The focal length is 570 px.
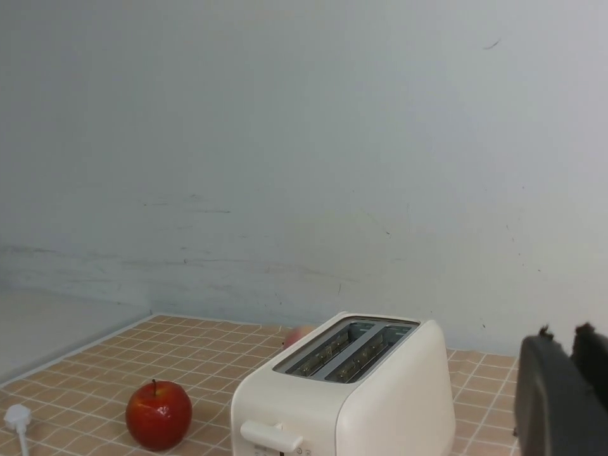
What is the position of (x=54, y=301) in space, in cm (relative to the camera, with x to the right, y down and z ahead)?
(-59.7, 17.8, 142.0)

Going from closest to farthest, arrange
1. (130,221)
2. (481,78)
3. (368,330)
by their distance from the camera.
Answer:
(368,330) < (481,78) < (130,221)

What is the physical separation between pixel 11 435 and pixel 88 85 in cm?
70.1

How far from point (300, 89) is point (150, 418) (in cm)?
55.7

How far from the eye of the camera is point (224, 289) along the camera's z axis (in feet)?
3.808

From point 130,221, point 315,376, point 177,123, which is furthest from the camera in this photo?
point 130,221

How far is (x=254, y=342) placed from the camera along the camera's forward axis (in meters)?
1.052

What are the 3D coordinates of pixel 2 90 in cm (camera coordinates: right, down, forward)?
(-68.5, -31.3, 136.2)

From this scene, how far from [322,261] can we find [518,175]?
37.1 centimetres

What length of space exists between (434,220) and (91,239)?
0.815m

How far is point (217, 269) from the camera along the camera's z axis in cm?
115.7

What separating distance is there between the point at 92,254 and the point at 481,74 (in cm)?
94.8

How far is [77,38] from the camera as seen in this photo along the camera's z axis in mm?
1205

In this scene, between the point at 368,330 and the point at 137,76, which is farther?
the point at 137,76

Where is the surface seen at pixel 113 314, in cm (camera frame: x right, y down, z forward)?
(-41.1, 18.8, 127.1)

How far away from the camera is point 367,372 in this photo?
1.616ft

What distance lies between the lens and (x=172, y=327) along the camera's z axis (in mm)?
1209

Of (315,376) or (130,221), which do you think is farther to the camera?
(130,221)

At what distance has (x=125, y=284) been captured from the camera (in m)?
1.311

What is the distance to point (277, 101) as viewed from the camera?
0.993m

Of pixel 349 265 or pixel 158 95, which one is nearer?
pixel 349 265

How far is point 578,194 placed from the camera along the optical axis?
2.544 feet

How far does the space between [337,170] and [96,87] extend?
570 mm
